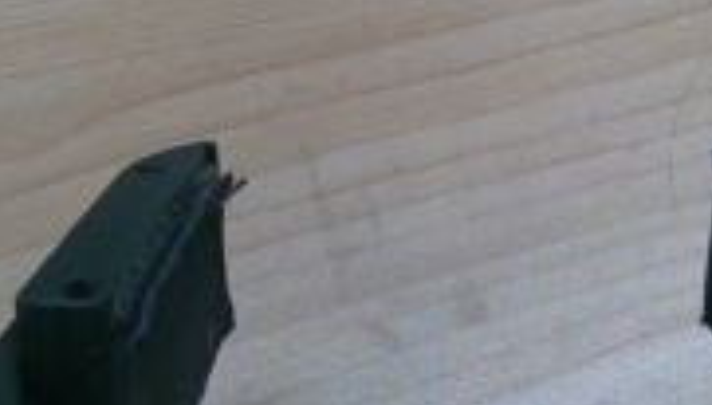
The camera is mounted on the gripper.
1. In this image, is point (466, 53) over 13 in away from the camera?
No.
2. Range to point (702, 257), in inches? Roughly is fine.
Around 6 in.
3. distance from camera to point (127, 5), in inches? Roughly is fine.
Around 7 in.
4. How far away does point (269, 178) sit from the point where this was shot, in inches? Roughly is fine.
Around 6 in.
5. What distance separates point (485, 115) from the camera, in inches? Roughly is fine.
Around 7 in.
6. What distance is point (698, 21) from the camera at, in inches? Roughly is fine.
Around 7 in.
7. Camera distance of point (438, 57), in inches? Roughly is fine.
Around 7 in.
